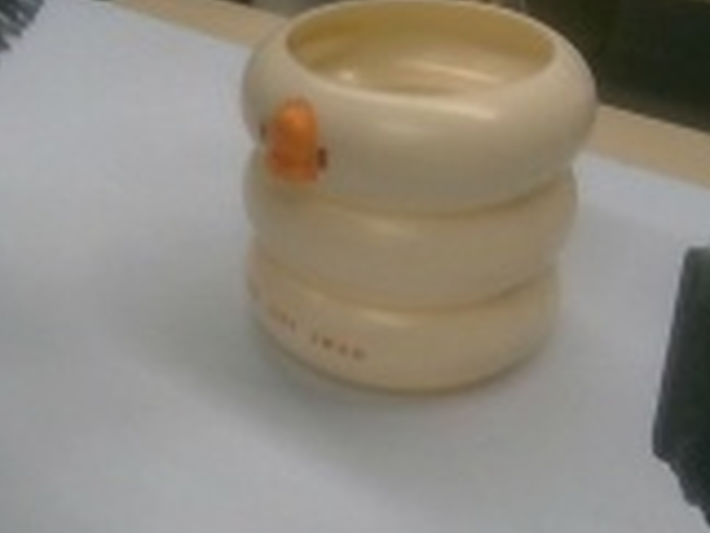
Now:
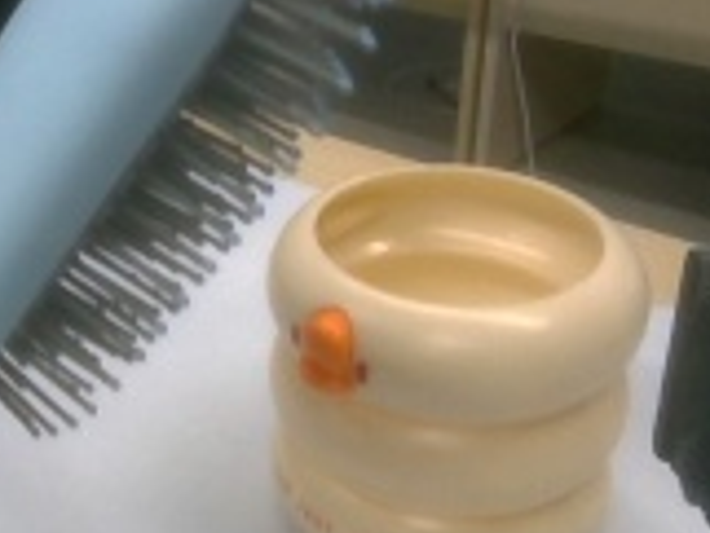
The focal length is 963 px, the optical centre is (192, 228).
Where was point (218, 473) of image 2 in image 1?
[196, 294]
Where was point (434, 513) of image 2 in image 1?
[389, 303]
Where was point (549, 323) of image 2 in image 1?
[497, 116]
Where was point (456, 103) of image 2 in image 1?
hidden
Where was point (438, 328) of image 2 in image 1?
[393, 114]
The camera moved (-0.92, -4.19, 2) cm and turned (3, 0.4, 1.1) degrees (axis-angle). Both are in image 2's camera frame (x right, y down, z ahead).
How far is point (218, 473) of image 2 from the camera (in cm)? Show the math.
Match in image 1: (196, 294)
Lens distortion: small
With the camera's turn undone = (196, 294) rotated by (-3, -0.4, -1.1) degrees = (191, 345)
Parallax in y = 345 - 473 = -128 px
Pixels from centre = 345 - 228 = 117 px
Depth = (focal length * move down - pixels from centre * move ahead) / parallax = (963 * (-4.19) - 117 * 2) / (-128) = (-4034.97 - 234) / (-128) = -4268.97 / (-128) = 33.4 cm
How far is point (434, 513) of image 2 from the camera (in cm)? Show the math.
Match in image 1: (389, 303)
Lens distortion: small
With the camera's turn undone = (389, 303) rotated by (-3, -0.4, -1.1) degrees = (385, 350)
Parallax in y = 350 - 513 = -163 px
Pixels from centre = 350 - 228 = 122 px
Depth = (focal length * move down - pixels from centre * move ahead) / parallax = (963 * (-4.19) - 122 * 2) / (-163) = (-4034.97 - 244) / (-163) = -4278.97 / (-163) = 26.3 cm
